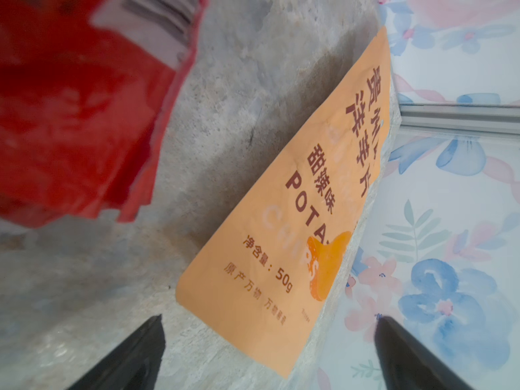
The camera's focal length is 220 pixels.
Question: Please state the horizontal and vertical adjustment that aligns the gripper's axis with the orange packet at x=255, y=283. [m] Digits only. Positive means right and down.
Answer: (-0.01, 0.00)

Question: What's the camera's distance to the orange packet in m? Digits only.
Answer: 0.11

